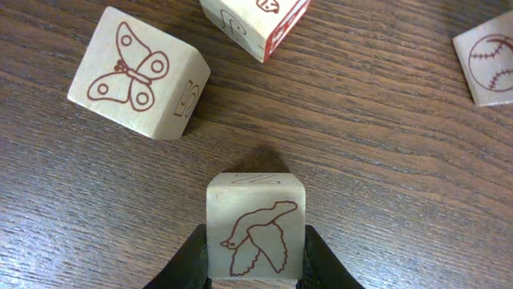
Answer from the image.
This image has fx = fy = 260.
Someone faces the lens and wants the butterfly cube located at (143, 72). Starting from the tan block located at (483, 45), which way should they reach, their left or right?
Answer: right
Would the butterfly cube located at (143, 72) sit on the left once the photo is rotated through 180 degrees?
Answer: no
